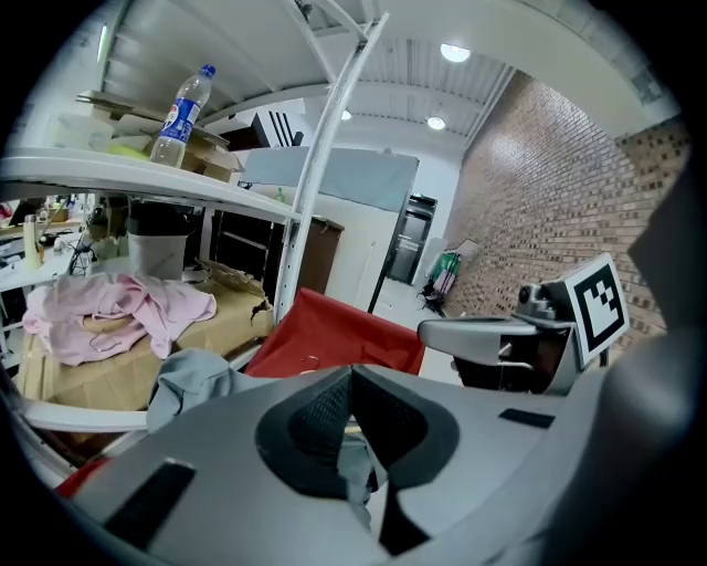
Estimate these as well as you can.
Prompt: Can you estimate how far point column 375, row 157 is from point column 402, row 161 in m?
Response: 0.27 m

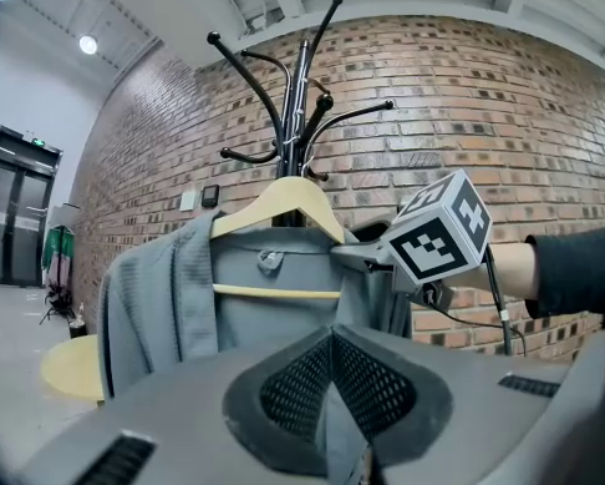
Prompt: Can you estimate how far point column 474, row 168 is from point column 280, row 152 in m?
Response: 0.61 m

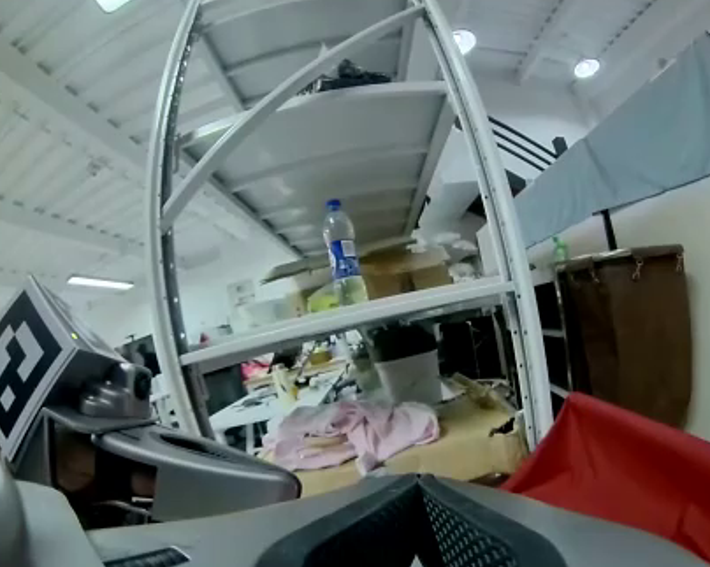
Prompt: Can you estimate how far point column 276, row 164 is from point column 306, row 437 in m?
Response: 0.66 m

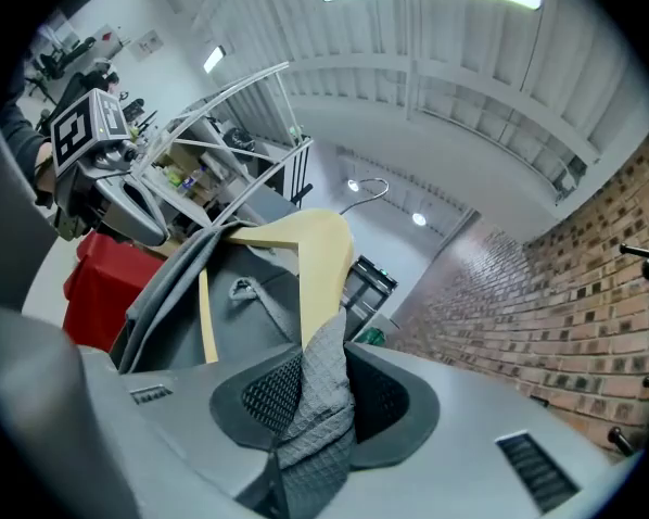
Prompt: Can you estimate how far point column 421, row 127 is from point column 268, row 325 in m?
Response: 1.99 m

